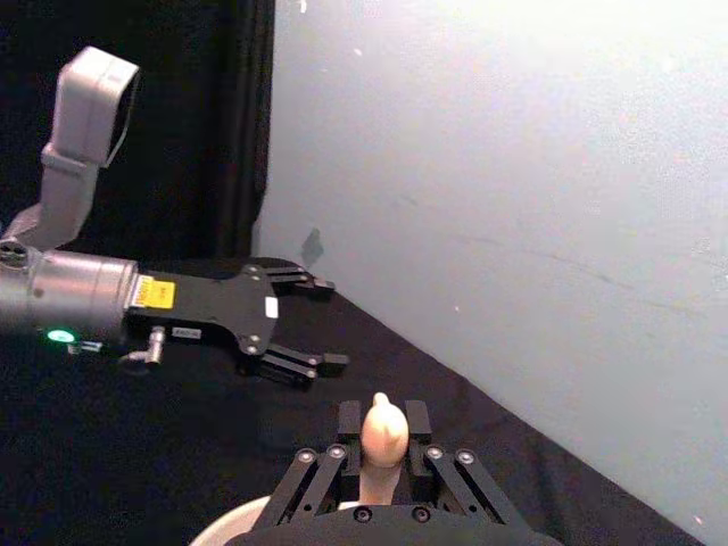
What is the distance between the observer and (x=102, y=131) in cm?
20.1

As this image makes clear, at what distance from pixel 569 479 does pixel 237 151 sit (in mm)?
779

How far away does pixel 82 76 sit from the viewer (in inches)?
7.48

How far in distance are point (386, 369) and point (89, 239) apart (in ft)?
2.169

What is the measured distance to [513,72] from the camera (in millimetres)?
474

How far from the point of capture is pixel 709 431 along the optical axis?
361mm

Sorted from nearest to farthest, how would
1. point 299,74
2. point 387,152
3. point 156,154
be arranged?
point 387,152 < point 299,74 < point 156,154

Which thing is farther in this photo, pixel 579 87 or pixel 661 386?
pixel 579 87

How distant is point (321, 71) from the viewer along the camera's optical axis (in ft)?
2.450

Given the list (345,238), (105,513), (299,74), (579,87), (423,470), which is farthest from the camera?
(299,74)

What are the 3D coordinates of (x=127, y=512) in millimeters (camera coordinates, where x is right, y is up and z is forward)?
(-157, -161, 298)

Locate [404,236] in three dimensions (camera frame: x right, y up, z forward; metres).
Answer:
(0.059, 0.052, 0.623)

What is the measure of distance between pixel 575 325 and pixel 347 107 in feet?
1.539

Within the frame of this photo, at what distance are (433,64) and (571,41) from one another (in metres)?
0.179

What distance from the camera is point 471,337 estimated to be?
1.791ft

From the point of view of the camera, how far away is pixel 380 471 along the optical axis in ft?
0.486

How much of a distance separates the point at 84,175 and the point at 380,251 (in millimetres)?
475

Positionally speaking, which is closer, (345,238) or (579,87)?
(579,87)

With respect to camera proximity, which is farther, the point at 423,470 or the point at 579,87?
the point at 579,87

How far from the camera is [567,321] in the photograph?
1.472ft

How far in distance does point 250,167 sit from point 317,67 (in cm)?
25.3

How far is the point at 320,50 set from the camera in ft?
2.445

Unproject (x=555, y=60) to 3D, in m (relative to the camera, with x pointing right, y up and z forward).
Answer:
(0.191, 0.209, 0.437)
